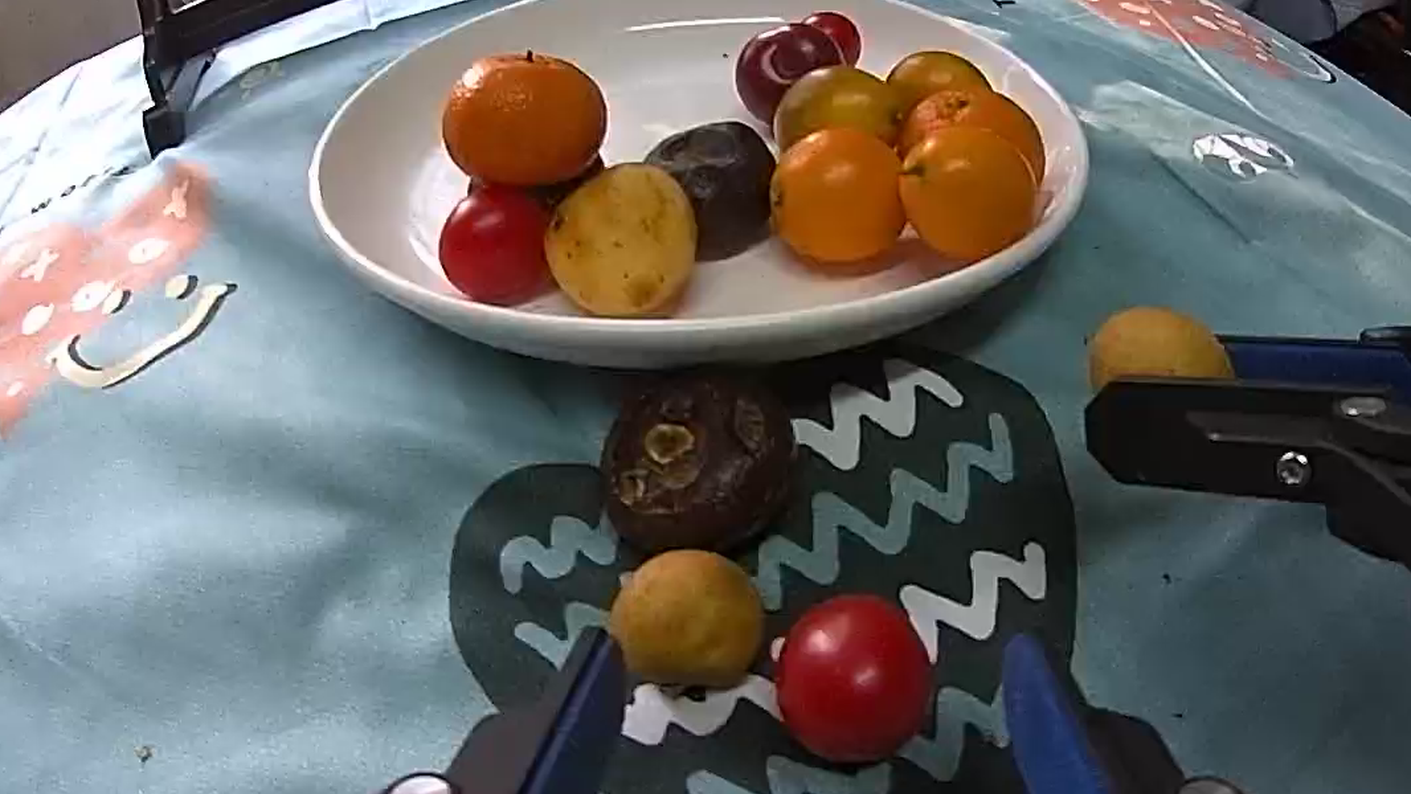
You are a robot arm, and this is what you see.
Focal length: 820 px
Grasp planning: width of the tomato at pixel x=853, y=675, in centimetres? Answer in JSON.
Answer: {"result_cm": 2.8}
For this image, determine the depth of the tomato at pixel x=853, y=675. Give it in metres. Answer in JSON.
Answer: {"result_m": 0.135}
